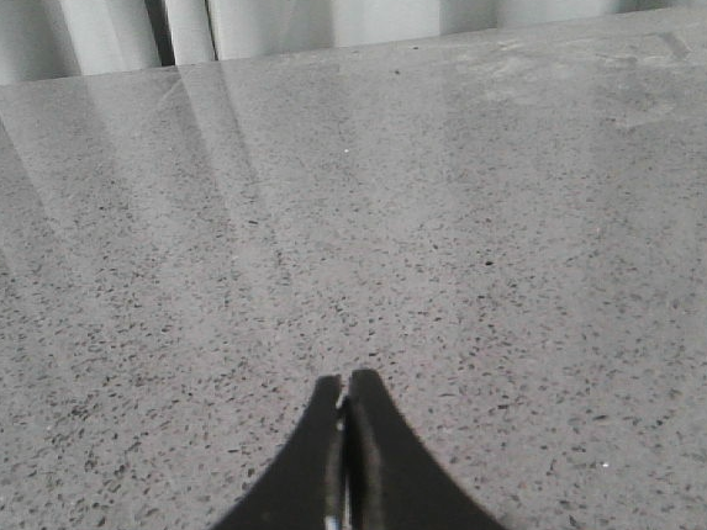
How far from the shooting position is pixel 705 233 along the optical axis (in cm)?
25.4

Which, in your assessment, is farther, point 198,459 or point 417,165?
point 417,165

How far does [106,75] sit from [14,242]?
34.2 centimetres

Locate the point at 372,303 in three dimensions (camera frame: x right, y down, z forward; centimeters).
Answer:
(0.7, 1.6, 24.2)

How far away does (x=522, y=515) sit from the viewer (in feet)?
0.521

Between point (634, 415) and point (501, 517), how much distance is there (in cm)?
5.4

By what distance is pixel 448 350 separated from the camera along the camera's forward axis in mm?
214

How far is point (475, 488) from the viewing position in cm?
16.7

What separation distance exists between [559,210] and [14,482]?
0.242 m

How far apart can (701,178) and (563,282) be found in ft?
0.370

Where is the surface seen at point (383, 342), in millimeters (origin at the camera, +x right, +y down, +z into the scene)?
(11, 28, 222)

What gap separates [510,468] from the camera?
0.171 meters

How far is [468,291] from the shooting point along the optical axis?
24.1cm

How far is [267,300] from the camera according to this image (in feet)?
0.830

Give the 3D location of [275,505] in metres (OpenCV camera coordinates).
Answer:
(-0.009, 0.028, 0.072)

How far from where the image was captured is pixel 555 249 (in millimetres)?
258

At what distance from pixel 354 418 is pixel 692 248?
207mm

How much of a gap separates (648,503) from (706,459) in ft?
0.076

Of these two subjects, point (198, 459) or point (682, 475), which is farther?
point (198, 459)

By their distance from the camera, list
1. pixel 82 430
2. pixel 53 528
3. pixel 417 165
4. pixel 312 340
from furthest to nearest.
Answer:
pixel 417 165, pixel 312 340, pixel 82 430, pixel 53 528

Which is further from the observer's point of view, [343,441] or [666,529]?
[666,529]

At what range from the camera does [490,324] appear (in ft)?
0.731

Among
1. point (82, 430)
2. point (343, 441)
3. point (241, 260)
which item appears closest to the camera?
point (343, 441)
